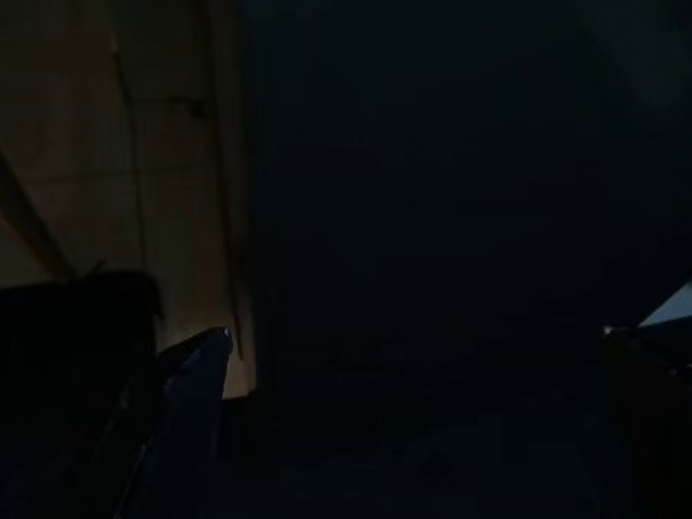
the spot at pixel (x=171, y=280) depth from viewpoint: 809 millimeters
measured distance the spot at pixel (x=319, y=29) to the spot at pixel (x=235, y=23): 27 millimeters
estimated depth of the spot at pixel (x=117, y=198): 869 millimeters
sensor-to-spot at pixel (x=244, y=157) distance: 250 millimeters
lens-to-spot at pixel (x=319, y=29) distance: 207 millimeters
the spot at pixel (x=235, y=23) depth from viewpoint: 199 millimeters
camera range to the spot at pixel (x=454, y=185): 312 millimeters
